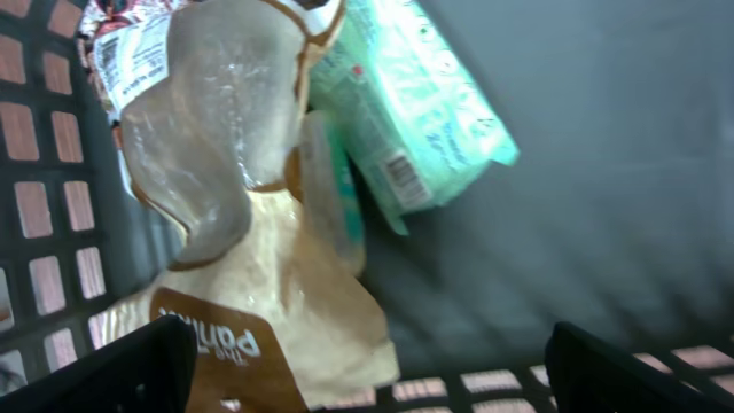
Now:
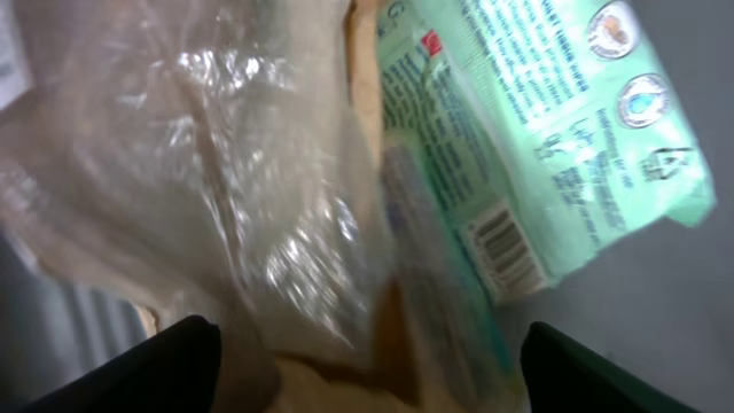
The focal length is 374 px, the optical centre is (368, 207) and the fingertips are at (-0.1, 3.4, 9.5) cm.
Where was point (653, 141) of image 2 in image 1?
[474, 116]
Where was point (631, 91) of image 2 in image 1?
[459, 91]
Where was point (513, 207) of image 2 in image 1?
[406, 152]
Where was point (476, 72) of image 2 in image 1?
[382, 84]
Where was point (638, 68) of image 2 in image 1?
[460, 80]
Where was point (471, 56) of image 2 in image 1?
[378, 76]
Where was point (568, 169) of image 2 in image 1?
[432, 131]
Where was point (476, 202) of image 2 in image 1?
[386, 149]
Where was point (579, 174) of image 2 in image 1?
[438, 134]
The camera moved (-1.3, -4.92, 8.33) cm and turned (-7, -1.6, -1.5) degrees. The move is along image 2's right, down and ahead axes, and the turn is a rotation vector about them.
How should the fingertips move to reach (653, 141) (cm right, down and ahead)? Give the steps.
Match in image 1: (474, 116)
Lens distortion: small
Corrected for the turn = (474, 116) rotated by (7, 1.6, 1.5) degrees = (493, 68)
Parallax in x = 493 - 653 = -160 px
Pixels from centre = 493 - 368 = 125 px
Depth = (focal length × move right - pixels from centre × move ahead) / parallax = (374 × (-1.3) - 125 × 8.33) / (-160) = (-486.2 - 1041.25) / (-160) = -1527.45 / (-160) = 9.5 cm
Right of the camera = (x - centre x) × depth / focal length = (653 - 368) × 9.5 / 374 = 7.2 cm
Down from the camera = (y - centre y) × depth / focal length = (141 - 207) × 9.5 / 374 = -1.7 cm
Offset = (right, down, depth) - fingertips = (7.2, -1.7, 9.5) - (-0.1, 3.4, 9.5) = (7.3, -5.1, 0.0) cm
Between the fingers? no
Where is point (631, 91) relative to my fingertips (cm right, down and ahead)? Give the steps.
Match in image 1: (459, 91)
Lens distortion: small
Corrected for the turn = (459, 91) rotated by (7, 1.6, 1.5) degrees = (479, 40)
Parallax in x = 479 - 631 = -152 px
Pixels from centre = 479 - 368 = 111 px
Depth = (focal length × move right - pixels from centre × move ahead) / parallax = (374 × (-1.3) - 111 × 8.33) / (-152) = (-486.2 - 924.63) / (-152) = -1410.83 / (-152) = 9.3 cm
Right of the camera = (x - centre x) × depth / focal length = (631 - 368) × 9.3 / 374 = 6.5 cm
Down from the camera = (y - centre y) × depth / focal length = (91 - 207) × 9.3 / 374 = -2.9 cm
Offset = (right, down, depth) - fingertips = (6.5, -2.9, 9.3) - (-0.1, 3.4, 9.5) = (6.6, -6.3, -0.2) cm
Between the fingers? no
